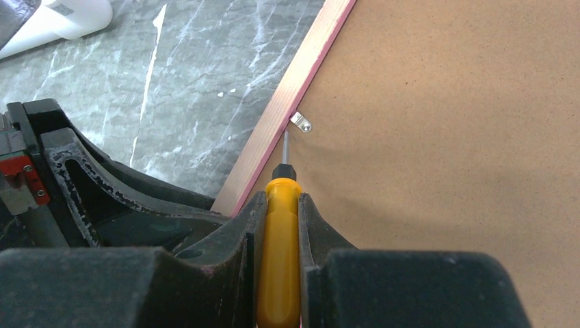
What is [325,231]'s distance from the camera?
94mm

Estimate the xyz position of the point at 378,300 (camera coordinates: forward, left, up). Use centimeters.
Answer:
(3.1, -0.9, -1.4)

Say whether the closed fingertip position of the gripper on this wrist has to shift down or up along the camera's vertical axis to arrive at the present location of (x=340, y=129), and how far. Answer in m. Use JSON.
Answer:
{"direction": "up", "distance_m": 0.041}

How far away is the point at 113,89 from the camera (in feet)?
0.839

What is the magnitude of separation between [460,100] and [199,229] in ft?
0.574

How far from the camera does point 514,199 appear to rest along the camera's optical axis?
170 millimetres

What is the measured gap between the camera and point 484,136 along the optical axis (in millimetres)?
176

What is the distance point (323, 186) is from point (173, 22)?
0.187 m

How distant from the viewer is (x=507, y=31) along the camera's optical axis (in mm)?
179

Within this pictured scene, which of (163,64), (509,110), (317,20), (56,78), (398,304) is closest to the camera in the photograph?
(398,304)

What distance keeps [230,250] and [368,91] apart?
0.152 m

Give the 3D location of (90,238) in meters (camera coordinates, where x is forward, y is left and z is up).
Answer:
(0.115, 0.080, -0.029)

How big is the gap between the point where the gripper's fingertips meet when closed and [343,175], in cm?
5.9

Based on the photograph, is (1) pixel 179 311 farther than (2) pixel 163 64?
No

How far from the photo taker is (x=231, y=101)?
0.749 feet

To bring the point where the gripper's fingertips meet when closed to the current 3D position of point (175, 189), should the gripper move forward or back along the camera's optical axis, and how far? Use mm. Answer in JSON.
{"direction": "forward", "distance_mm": 34}

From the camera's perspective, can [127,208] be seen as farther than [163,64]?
No

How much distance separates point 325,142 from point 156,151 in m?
0.139

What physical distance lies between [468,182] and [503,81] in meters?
0.064

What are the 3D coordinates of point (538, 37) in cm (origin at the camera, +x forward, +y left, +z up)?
(17.4, -14.4, 7.4)

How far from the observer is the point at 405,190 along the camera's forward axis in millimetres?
184

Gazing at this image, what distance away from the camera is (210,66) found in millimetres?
235

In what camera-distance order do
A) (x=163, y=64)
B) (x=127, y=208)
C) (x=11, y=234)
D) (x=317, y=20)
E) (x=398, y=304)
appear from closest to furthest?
(x=398, y=304) < (x=11, y=234) < (x=127, y=208) < (x=317, y=20) < (x=163, y=64)

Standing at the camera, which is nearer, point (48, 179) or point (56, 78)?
point (48, 179)

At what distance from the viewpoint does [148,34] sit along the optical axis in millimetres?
252

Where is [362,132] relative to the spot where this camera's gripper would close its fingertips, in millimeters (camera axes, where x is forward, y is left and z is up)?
(45, -50, 39)

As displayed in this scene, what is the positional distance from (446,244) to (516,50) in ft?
0.407
